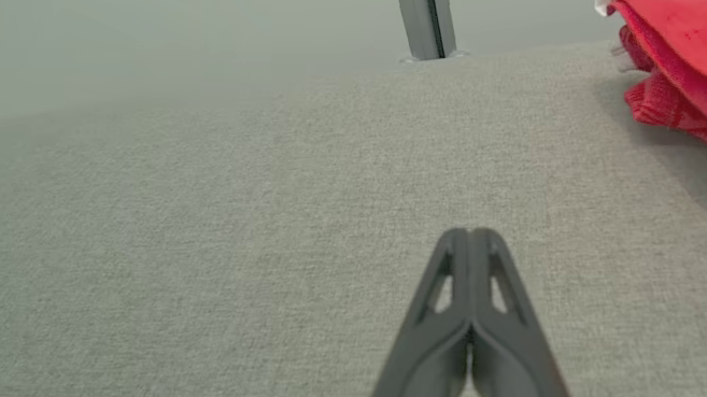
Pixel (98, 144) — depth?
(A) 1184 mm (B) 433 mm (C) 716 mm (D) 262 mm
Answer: B
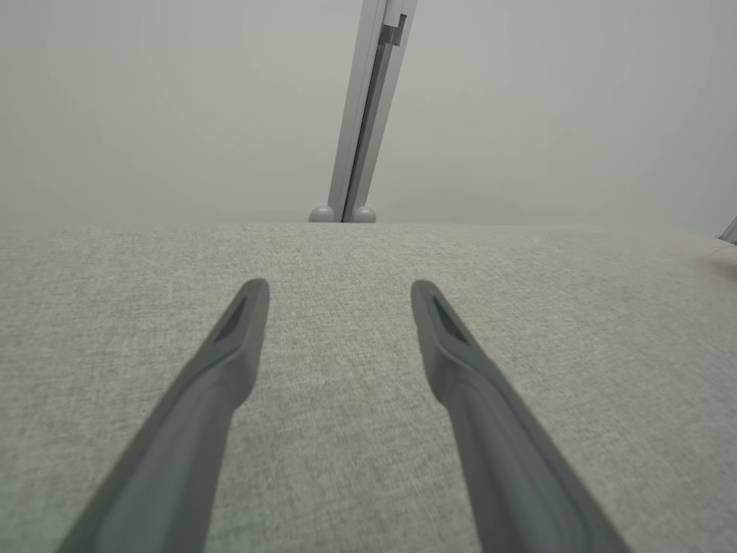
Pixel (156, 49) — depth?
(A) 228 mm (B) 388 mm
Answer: B
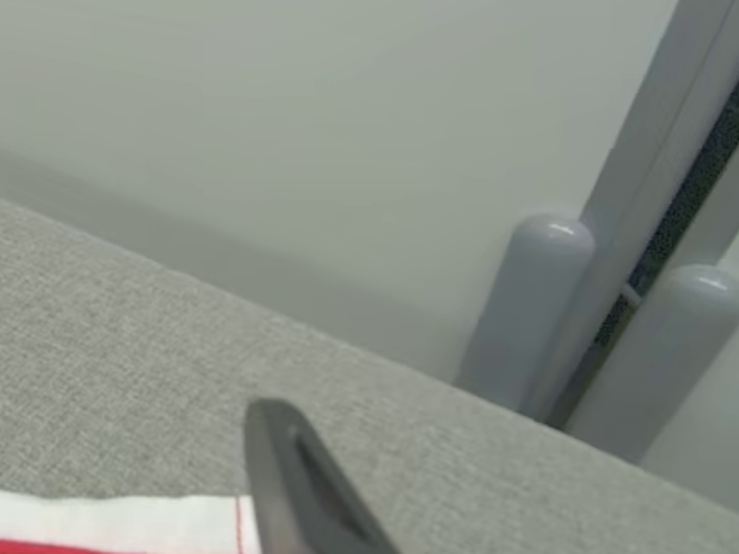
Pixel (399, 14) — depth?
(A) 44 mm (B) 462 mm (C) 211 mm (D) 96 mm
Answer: B
